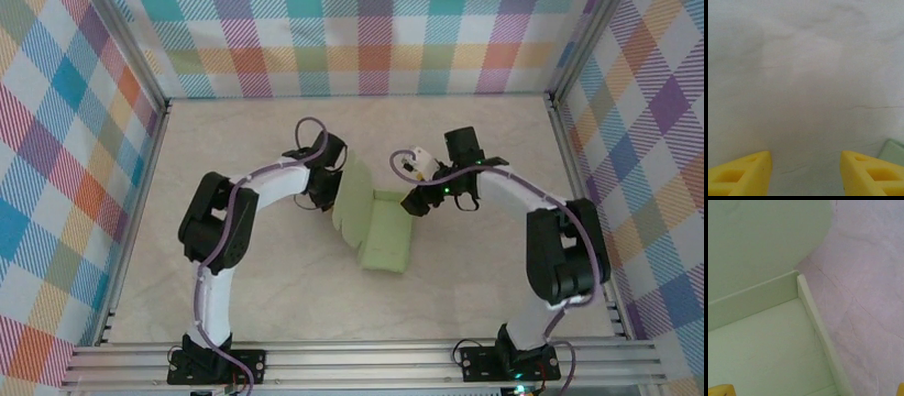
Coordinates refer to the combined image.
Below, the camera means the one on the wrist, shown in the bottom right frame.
To center on the paper box located at column 754, row 350, the arm must translate left.
The paper box located at column 754, row 350 lies ahead of the gripper tips, along the gripper axis, by 85 mm.
